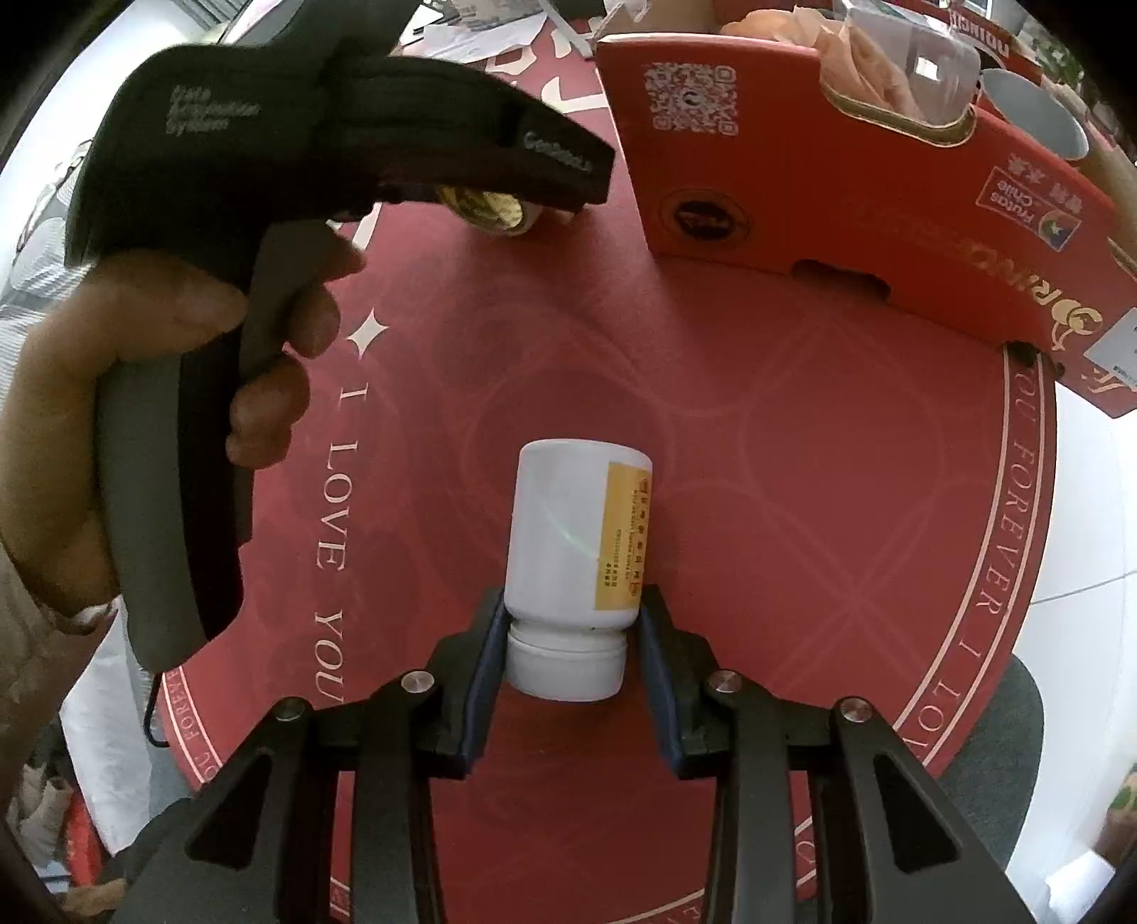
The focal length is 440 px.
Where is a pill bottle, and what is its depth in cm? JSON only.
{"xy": [575, 540], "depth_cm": 9.4}
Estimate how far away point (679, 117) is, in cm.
8.1
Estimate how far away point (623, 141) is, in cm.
9.6
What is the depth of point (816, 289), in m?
0.129
